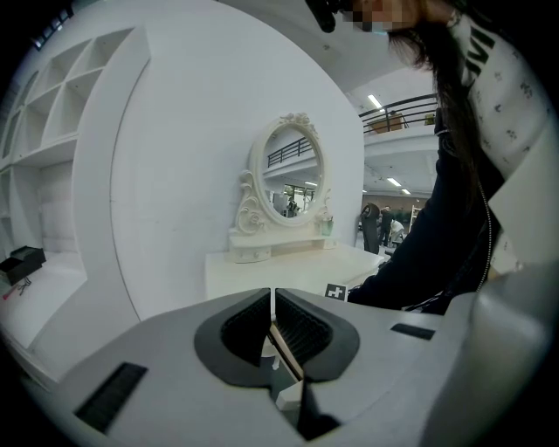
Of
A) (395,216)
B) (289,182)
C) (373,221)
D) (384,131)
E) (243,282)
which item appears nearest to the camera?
(243,282)

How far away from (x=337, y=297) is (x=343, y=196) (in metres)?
0.950

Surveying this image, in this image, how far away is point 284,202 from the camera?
77.7cm

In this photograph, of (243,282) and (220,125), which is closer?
(243,282)

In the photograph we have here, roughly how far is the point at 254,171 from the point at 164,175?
43.1cm

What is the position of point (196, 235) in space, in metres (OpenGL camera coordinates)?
(-0.402, -0.057, -0.592)

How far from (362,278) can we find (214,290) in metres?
0.655

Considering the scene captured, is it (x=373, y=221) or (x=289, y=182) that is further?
(x=373, y=221)

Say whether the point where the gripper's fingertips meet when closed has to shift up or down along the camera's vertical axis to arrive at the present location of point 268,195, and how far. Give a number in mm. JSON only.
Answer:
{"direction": "up", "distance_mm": 212}

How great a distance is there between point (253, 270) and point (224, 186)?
42.3 centimetres

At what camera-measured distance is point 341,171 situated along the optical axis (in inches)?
38.44

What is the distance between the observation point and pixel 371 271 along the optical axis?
1.976ft

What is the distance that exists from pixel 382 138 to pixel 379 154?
0.372 metres

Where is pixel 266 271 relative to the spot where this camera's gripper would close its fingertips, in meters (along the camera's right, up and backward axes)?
(-0.051, -0.144, -0.409)

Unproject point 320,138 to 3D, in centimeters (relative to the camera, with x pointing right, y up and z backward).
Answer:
(31.1, 61.2, -81.9)

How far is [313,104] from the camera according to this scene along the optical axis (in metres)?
0.735

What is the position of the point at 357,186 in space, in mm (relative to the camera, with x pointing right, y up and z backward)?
(785, 368, -1147)

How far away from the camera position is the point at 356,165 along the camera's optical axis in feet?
3.594

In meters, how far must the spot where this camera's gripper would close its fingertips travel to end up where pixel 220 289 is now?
0.366

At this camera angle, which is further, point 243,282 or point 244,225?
point 244,225

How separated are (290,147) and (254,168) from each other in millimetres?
292

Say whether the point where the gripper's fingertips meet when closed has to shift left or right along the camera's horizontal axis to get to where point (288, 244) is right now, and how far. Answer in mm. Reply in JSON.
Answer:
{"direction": "right", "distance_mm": 51}

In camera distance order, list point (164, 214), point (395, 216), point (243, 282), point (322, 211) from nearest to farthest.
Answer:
point (243, 282) → point (164, 214) → point (322, 211) → point (395, 216)

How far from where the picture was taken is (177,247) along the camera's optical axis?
558 millimetres

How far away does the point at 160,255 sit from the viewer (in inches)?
20.47

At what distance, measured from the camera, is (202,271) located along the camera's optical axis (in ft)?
2.059

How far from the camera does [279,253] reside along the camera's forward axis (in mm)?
694
